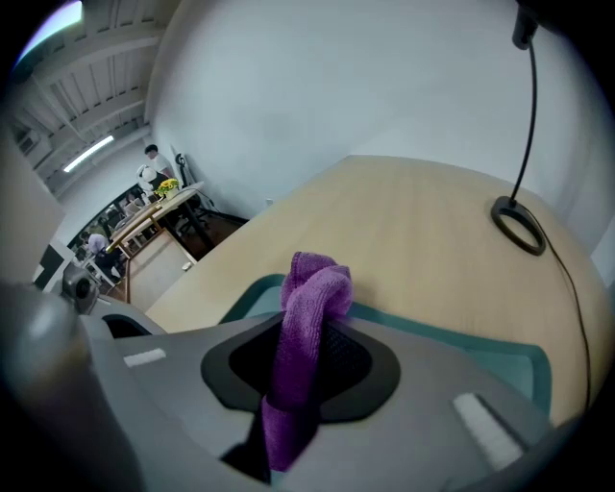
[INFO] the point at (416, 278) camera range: 131 millimetres
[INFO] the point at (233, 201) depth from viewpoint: 1626 millimetres
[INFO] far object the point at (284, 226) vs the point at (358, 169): the point at (358, 169)
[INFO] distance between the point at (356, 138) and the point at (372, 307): 770 millimetres
